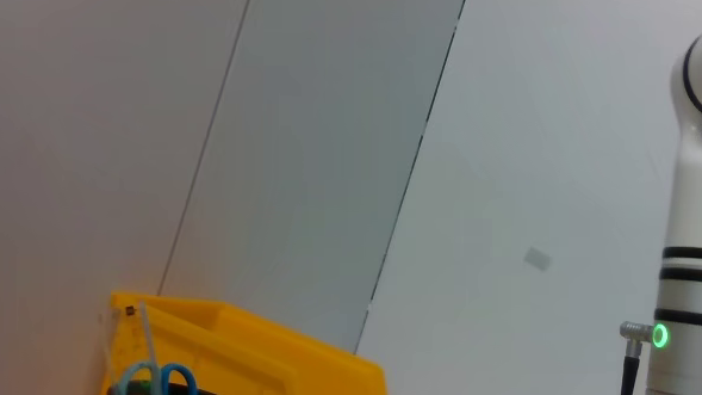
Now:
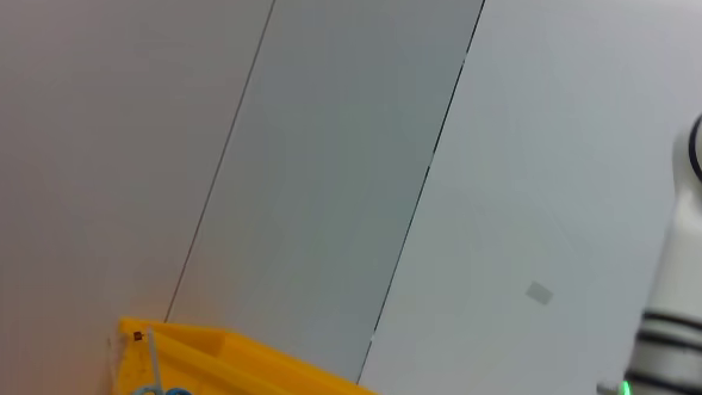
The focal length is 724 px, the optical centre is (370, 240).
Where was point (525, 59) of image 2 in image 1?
[520, 19]
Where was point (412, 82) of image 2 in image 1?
[406, 45]
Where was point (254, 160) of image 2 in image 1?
[245, 128]
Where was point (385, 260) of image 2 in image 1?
[381, 229]
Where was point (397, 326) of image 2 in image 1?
[394, 295]
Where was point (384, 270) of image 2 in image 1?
[380, 239]
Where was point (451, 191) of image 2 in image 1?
[446, 157]
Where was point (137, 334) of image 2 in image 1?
[129, 309]
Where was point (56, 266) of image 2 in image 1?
[43, 240]
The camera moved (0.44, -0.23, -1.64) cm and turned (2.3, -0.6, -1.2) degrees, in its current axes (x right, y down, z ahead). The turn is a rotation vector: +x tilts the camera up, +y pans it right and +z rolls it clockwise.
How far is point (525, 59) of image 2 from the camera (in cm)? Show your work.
Match in image 1: (520, 19)
Lens distortion: small
Corrected for the turn = (520, 19) rotated by (-2.3, 0.6, 1.2) degrees = (530, 53)
Disparity in y = 53 - 59 = -6 px, too small to triangulate
Estimated depth ≈ 97.3 cm
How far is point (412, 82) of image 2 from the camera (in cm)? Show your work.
Match in image 1: (406, 45)
Lens distortion: small
Corrected for the turn = (406, 45) rotated by (-2.3, 0.6, 1.2) degrees = (417, 77)
Disparity in x = 417 - 412 = 5 px, too small to triangulate
Estimated depth ≈ 90.7 cm
